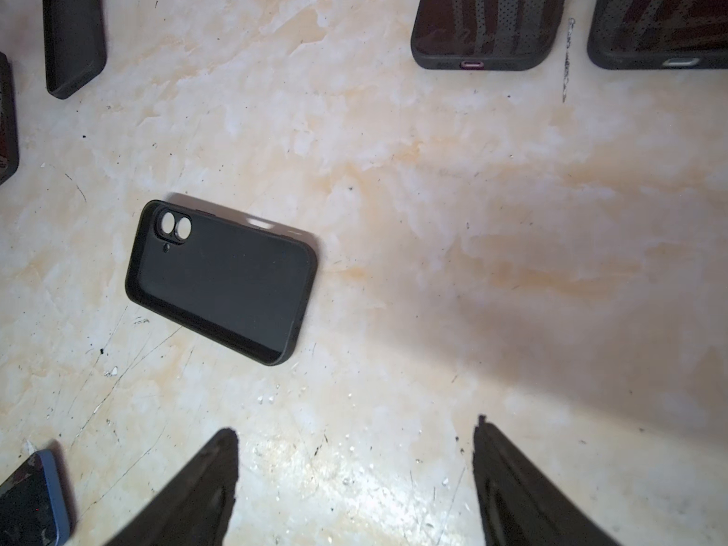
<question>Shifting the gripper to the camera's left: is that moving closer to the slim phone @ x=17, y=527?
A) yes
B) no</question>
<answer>A</answer>
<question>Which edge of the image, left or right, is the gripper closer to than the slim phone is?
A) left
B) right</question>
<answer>B</answer>
